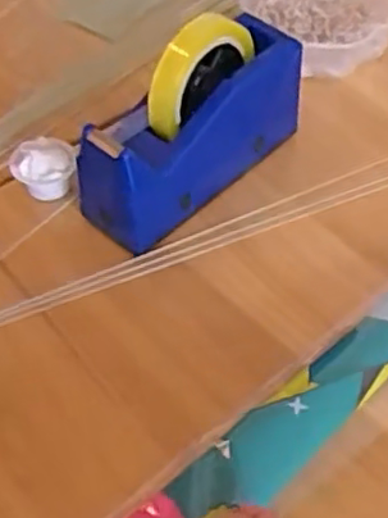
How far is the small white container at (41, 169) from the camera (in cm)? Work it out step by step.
Edges: (8, 168), (76, 168)
Actual size ≈ 5.7 cm
Size in pixels = 76 − 8 = 68 px
Focal length ≈ 770 px
Distance from the camera = focal length × actual size / size in pixels = 770 × 5.7 / 68 = 64.5 cm
